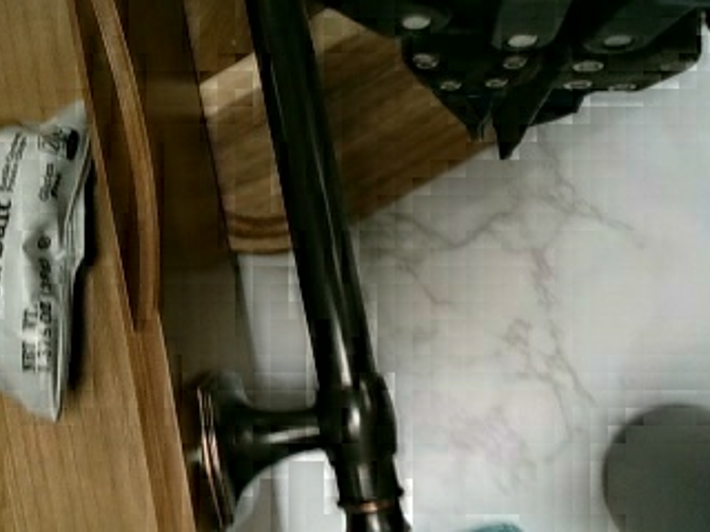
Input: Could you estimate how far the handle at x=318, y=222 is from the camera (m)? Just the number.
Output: 0.247
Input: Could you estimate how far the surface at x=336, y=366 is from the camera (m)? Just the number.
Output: 0.242
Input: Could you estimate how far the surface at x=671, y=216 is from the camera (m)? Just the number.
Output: 0.313
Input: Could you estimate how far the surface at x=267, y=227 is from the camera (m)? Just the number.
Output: 0.319
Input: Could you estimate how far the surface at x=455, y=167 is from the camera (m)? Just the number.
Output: 0.324
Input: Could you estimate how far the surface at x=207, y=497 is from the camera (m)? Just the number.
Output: 0.222
